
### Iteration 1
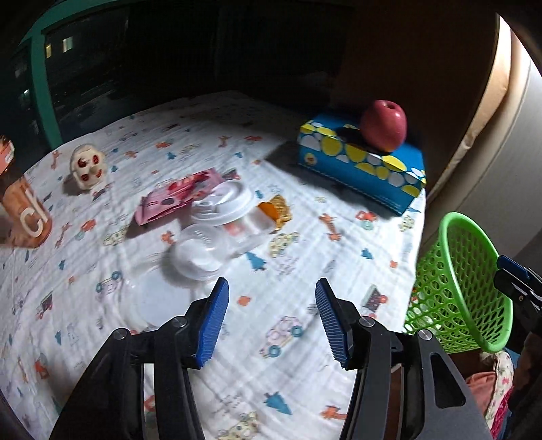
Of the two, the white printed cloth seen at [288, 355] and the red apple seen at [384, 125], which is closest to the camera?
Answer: the white printed cloth

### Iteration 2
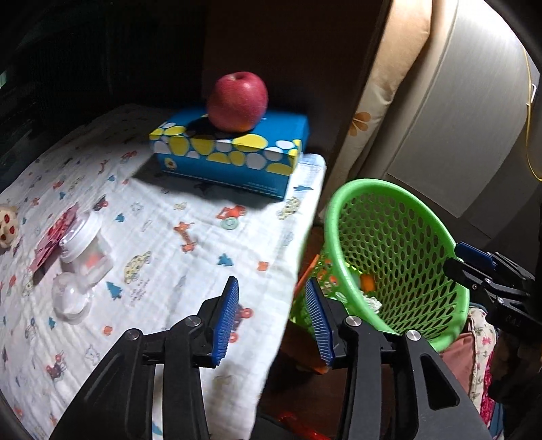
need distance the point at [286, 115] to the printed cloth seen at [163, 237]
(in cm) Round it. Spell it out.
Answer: twenty-seven centimetres
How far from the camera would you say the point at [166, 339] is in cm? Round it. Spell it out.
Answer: six centimetres
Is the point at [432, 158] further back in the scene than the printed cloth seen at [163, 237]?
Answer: yes

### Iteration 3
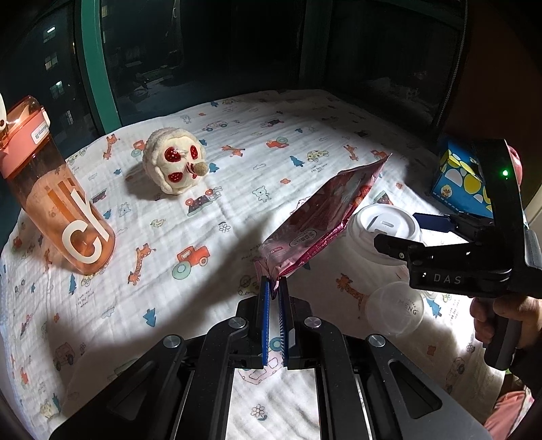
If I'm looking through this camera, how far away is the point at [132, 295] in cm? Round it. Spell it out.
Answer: eighteen centimetres
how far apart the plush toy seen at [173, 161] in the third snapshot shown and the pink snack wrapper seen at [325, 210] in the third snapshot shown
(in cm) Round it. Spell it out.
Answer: eighteen centimetres
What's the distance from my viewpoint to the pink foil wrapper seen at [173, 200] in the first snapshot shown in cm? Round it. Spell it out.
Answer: twenty-five centimetres
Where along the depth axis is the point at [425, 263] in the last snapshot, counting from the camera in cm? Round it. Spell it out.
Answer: twelve centimetres
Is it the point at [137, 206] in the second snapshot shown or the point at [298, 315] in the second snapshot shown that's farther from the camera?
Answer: the point at [298, 315] in the second snapshot shown
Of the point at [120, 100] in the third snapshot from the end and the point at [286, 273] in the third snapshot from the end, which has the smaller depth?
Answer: the point at [286, 273] in the third snapshot from the end
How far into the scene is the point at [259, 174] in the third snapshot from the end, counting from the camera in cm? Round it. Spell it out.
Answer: thirty-five centimetres
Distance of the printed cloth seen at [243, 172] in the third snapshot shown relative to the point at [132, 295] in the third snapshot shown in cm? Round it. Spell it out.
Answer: twenty-two centimetres
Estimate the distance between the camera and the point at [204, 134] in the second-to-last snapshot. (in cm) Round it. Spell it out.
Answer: twenty-five centimetres
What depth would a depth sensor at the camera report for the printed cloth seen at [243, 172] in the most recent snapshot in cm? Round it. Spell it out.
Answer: twenty-nine centimetres
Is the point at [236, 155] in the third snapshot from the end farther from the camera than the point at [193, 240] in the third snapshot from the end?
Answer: yes
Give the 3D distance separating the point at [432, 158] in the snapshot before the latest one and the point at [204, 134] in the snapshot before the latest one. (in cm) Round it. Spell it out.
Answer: sixty-two centimetres
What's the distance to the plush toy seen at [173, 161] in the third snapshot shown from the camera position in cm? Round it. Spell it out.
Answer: twenty-two centimetres
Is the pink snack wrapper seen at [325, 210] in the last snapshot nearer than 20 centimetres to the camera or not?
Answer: yes
